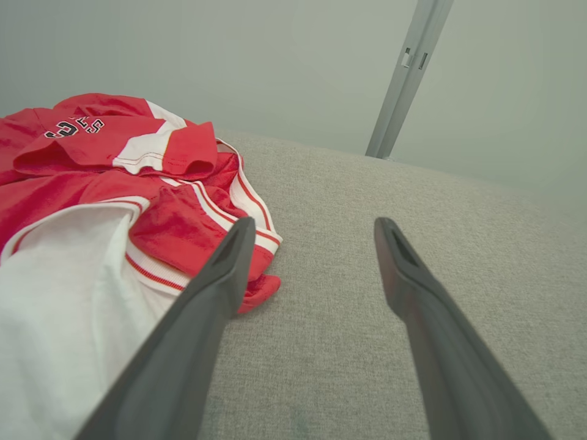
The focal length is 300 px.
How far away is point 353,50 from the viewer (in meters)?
0.623

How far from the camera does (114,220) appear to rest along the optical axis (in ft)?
0.480

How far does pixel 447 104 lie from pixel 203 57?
577 millimetres

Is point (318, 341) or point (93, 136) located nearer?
point (318, 341)

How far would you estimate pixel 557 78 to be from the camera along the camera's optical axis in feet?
2.104

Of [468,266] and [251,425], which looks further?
[468,266]

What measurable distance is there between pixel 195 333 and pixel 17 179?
25.3cm

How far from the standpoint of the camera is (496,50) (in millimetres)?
618

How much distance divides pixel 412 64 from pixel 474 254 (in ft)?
1.733

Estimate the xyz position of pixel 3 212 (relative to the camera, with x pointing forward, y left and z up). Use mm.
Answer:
(169, 164, 4)

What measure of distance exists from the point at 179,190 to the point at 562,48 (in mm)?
866

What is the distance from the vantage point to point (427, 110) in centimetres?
70.7

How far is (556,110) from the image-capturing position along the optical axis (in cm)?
68.5

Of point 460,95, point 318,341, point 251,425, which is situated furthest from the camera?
point 460,95

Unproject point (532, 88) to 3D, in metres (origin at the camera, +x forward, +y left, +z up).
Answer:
(0.659, -0.565, 0.312)

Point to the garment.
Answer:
[74,202]

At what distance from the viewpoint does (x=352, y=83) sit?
2.182 feet

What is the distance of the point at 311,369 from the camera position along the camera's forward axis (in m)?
0.183
